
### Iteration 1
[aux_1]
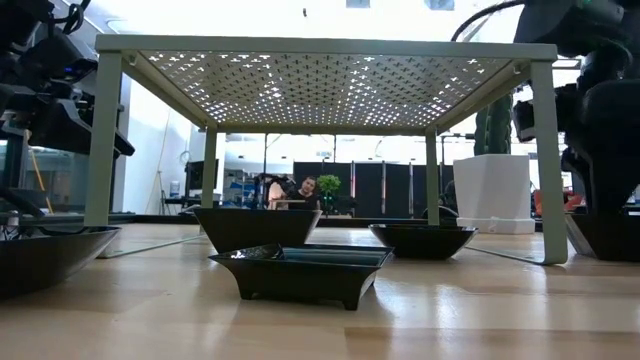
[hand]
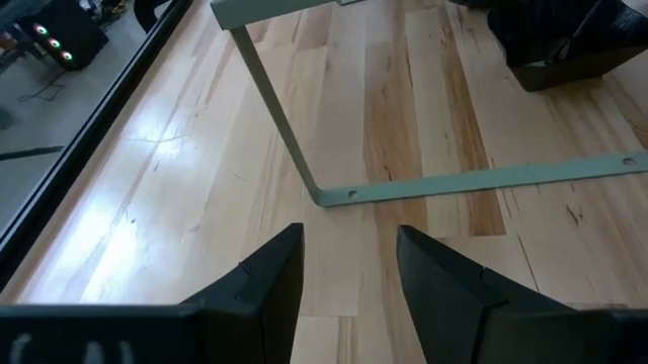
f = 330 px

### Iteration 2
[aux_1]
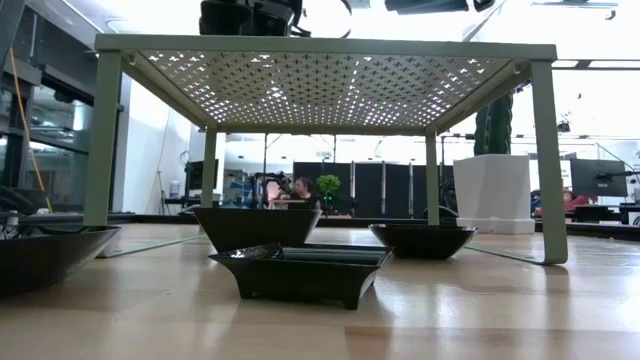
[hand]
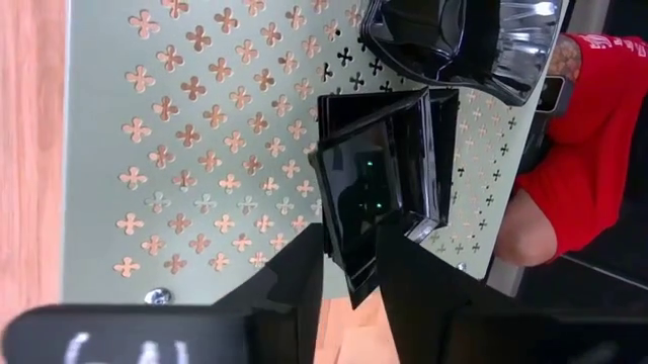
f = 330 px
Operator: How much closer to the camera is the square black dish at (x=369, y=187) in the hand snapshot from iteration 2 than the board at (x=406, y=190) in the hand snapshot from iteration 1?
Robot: 101 millimetres.
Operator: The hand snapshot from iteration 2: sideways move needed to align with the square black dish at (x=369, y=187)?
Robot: 8 millimetres to the right.
